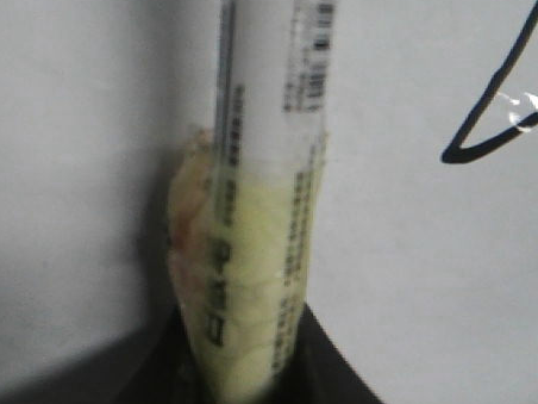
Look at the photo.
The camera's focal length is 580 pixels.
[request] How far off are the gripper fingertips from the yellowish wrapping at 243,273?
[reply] 0.035m
